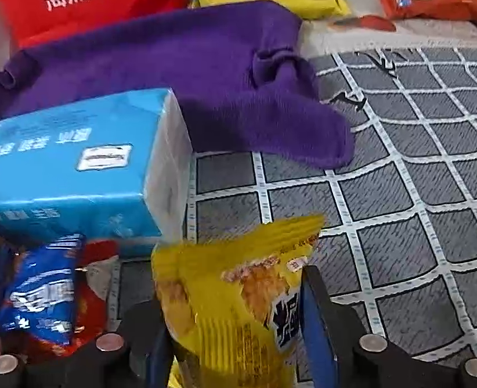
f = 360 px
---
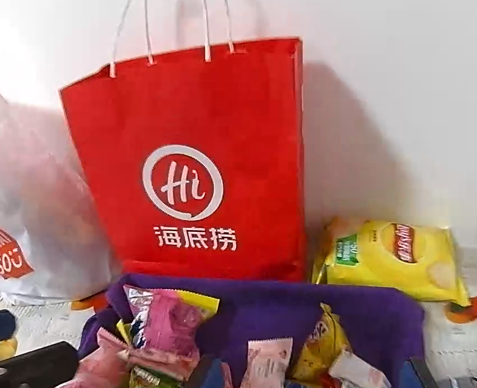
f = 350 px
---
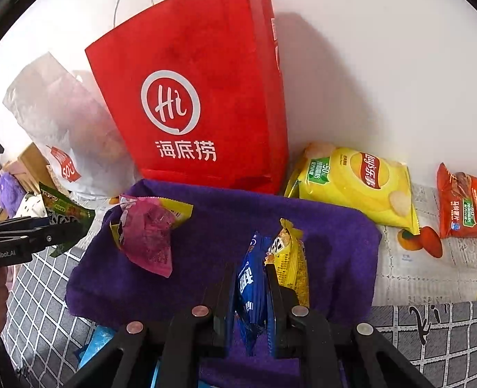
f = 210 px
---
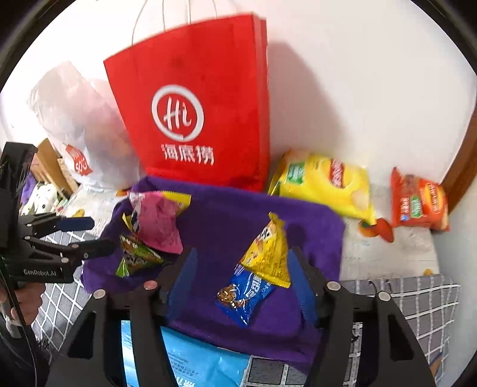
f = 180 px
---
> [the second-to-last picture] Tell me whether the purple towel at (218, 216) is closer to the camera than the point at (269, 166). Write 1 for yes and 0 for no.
0
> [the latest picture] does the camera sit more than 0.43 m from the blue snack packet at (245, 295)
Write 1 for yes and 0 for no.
0
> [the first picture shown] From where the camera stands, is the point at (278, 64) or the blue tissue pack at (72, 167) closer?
blue tissue pack at (72, 167)
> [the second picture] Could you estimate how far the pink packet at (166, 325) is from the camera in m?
0.299
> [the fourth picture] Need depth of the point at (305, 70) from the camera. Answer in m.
0.216
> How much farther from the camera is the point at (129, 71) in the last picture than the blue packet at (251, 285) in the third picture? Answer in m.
0.073
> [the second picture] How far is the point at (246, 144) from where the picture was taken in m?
0.293
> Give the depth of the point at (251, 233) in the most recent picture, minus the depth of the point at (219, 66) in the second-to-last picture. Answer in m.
0.091
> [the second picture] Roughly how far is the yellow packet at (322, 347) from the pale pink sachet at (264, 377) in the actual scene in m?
0.060
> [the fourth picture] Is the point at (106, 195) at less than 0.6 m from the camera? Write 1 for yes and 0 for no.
1
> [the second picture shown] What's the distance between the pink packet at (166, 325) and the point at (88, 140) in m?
0.195
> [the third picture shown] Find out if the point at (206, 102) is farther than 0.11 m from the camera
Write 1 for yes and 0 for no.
1
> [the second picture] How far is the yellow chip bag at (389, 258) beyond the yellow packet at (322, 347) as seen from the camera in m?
0.090
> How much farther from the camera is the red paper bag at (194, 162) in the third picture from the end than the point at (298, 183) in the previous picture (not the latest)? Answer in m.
0.063
